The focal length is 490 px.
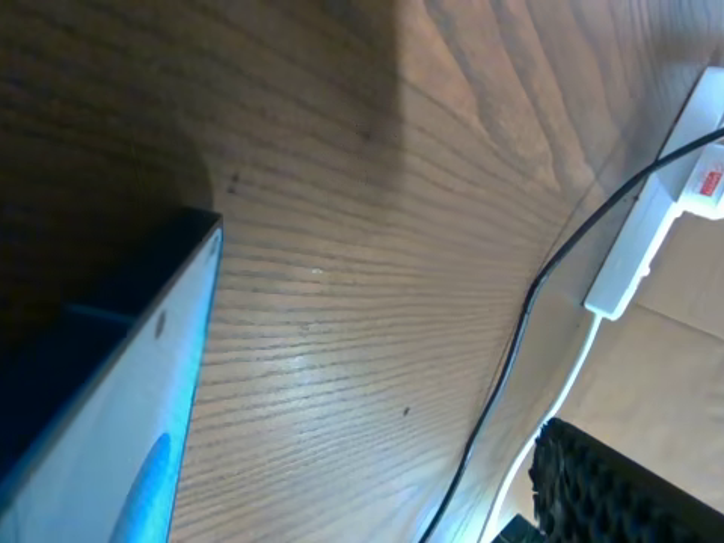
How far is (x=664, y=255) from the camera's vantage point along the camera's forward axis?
0.775 m

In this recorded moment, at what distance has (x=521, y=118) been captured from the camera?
181 mm

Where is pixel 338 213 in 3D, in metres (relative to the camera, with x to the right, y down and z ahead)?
(-0.006, -0.014, 0.122)

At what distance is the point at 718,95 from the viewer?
390 millimetres

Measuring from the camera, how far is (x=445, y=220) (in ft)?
0.556

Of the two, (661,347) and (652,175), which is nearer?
(652,175)

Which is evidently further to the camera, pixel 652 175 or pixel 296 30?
pixel 652 175

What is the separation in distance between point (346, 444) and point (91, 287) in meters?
0.131

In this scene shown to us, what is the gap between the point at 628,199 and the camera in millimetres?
391

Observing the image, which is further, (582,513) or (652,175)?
(652,175)

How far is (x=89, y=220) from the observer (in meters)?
0.074

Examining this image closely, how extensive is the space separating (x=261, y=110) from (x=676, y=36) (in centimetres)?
30.3

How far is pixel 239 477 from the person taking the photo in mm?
139

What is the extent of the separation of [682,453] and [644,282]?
0.823 feet

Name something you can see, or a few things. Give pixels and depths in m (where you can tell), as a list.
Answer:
- white plug (717,178): 0.371 m
- phone (124,408): 0.059 m
- black cable (515,344)
- socket (653,211): 0.404 m

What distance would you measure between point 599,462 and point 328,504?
14.8cm

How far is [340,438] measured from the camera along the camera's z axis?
0.180m

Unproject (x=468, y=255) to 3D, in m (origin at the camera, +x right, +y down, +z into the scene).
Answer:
(0.041, -0.006, 0.198)
